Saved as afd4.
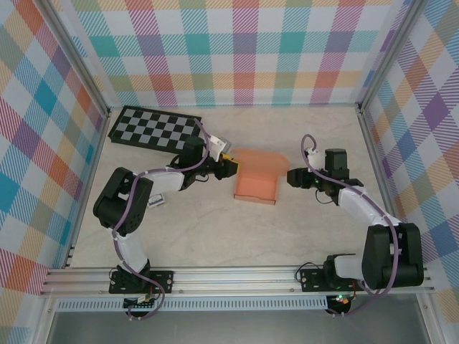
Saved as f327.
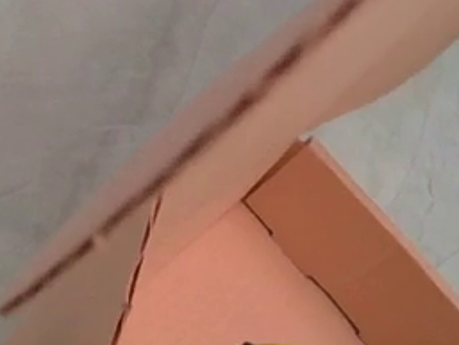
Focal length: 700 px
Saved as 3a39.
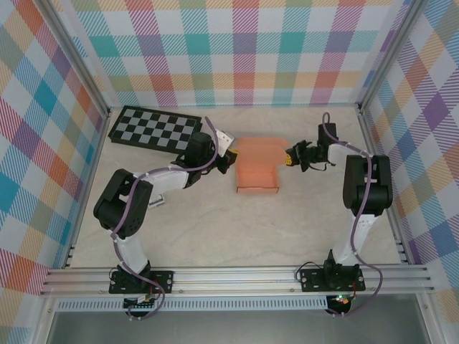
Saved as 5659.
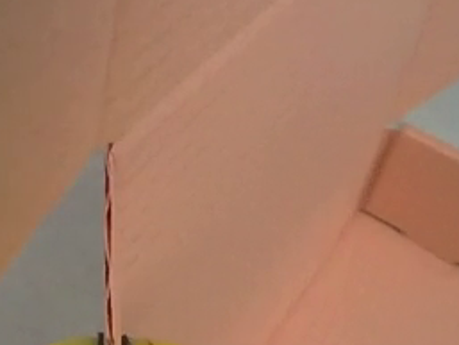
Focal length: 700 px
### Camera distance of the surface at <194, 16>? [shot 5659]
87 mm

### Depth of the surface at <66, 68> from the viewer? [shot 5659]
72 mm

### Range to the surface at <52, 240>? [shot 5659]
230 mm

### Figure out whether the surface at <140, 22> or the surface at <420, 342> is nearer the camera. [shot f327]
the surface at <420, 342>

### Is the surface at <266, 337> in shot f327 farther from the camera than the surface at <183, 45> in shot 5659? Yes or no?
yes

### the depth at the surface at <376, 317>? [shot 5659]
238 mm

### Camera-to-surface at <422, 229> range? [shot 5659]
254 mm

